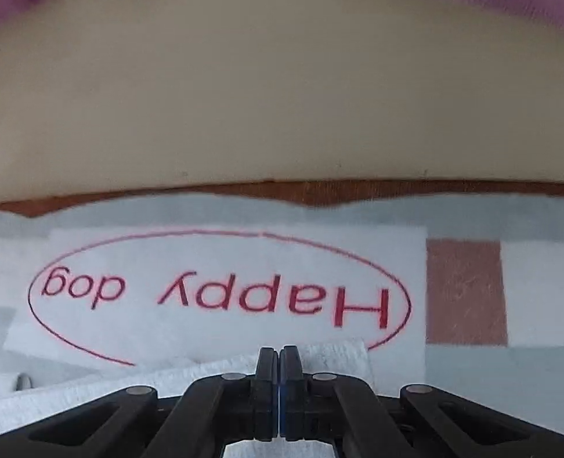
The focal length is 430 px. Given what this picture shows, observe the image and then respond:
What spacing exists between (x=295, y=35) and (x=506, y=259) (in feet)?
0.549

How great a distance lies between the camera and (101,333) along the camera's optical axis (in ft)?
0.836

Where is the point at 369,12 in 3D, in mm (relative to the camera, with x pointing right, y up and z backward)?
(41, 102, -183)

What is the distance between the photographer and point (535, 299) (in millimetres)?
205

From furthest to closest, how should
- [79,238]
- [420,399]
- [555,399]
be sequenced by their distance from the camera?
[79,238] → [555,399] → [420,399]

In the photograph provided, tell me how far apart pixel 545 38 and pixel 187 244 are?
0.806 ft

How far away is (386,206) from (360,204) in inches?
0.66

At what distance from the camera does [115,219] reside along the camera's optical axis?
1.027ft

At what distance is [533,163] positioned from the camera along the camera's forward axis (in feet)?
0.775

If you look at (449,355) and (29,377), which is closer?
(449,355)

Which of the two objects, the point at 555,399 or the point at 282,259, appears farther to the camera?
the point at 282,259

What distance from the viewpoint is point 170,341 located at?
9.47 inches

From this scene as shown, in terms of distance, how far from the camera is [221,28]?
20.3cm

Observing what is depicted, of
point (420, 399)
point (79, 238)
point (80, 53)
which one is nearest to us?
point (420, 399)

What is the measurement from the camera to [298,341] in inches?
8.81

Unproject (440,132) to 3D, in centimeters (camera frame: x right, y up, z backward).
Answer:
(9.2, 5.7, -23.5)

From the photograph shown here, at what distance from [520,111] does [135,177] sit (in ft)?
0.870

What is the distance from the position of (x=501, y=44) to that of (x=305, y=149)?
0.134m

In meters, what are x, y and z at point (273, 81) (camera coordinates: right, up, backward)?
(-0.005, 0.081, -0.226)

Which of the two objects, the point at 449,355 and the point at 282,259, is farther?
the point at 282,259

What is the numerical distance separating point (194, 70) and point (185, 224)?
0.110m

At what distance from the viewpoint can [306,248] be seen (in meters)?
0.258

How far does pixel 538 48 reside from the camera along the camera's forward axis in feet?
0.572
